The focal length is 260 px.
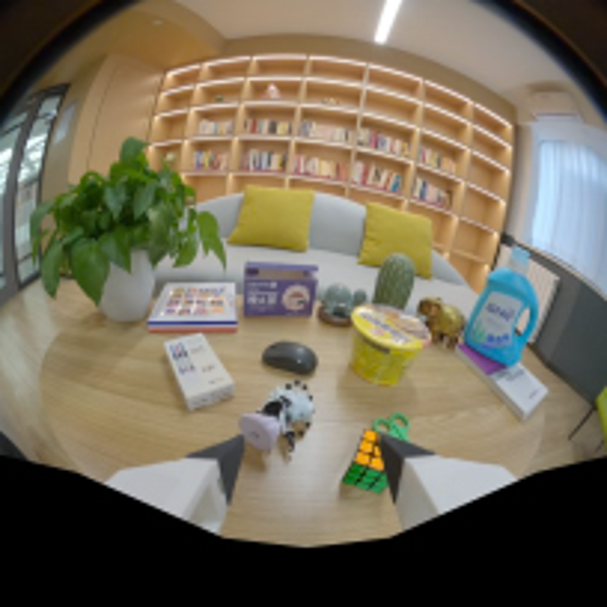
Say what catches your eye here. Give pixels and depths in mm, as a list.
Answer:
- purple box (281, 290): 570 mm
- brown toy (444, 322): 542 mm
- blue detergent bottle (501, 313): 466 mm
- picture book (194, 304): 543 mm
- white box (197, 370): 361 mm
- wooden table (108, 388): 312 mm

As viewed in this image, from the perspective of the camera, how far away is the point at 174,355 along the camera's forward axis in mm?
381

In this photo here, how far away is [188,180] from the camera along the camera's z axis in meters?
2.424

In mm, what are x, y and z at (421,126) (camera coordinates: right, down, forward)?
(1101, -1701, 1836)

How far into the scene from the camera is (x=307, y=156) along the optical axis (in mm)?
2337

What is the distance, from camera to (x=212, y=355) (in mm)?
399

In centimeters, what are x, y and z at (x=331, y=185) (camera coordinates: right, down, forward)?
(28.1, -119.1, 243.2)

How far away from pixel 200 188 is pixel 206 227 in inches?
99.21

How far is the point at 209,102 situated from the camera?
6.275ft

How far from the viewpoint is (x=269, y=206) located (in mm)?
1302

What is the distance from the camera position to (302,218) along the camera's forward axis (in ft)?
4.295

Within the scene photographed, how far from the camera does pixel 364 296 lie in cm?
58.8

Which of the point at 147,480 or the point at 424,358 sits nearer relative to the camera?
the point at 147,480

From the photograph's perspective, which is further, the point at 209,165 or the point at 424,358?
the point at 209,165

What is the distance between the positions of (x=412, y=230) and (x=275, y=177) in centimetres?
171.8

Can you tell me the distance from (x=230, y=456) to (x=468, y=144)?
2967 millimetres

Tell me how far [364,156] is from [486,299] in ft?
7.525

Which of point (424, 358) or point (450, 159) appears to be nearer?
point (424, 358)
